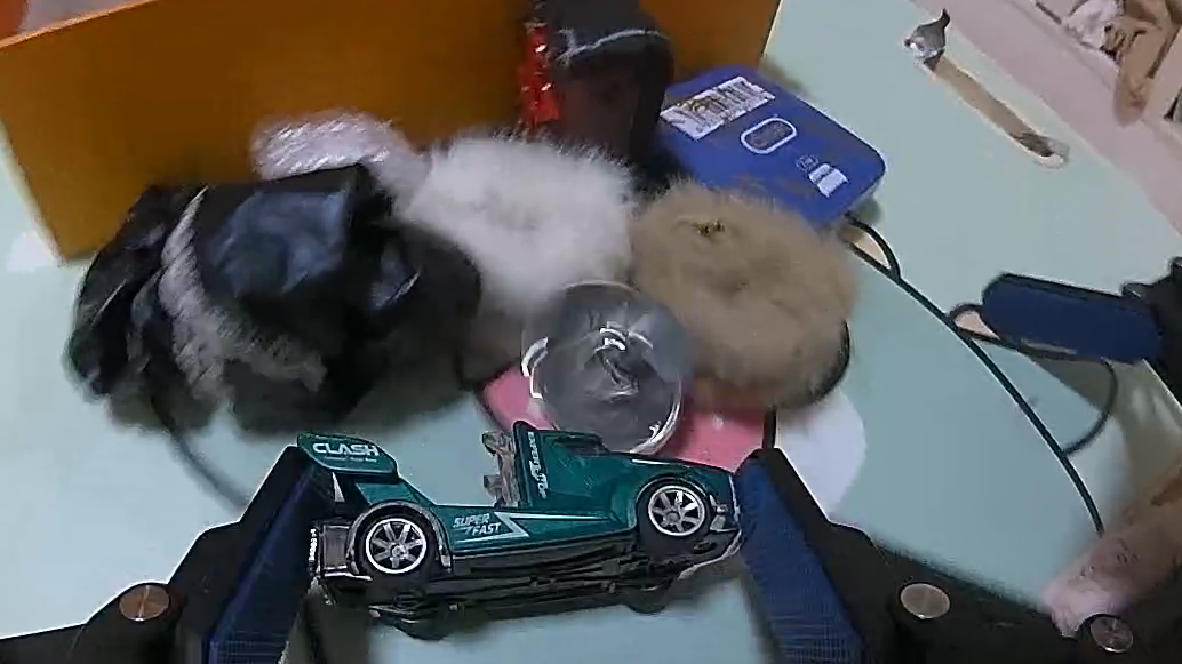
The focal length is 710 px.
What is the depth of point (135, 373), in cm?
12.7
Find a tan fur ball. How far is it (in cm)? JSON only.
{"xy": [760, 292], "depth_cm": 14.4}
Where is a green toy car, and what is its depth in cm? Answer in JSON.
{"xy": [576, 518], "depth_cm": 10.1}
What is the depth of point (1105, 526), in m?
0.14
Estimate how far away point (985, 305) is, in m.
0.18
